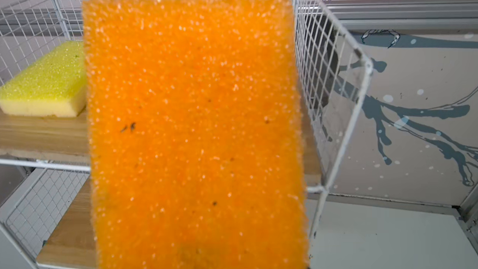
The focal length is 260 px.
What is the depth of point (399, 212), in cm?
59.0
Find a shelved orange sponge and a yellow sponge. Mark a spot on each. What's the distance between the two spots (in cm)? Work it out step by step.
Shelved orange sponge: at (198, 216), depth ≈ 8.0 cm
Yellow sponge: at (47, 91), depth ≈ 21.5 cm
Gap in the image plane ≈ 14.2 cm
Depth gap = 21.5 - 8.0 = 13.5 cm
Distance = sqrt(gap in the image plane^2 + depth gap^2) = sqrt(14.2^2 + 13.5^2) = 19.6 cm
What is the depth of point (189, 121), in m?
0.08
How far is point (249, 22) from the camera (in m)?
0.08
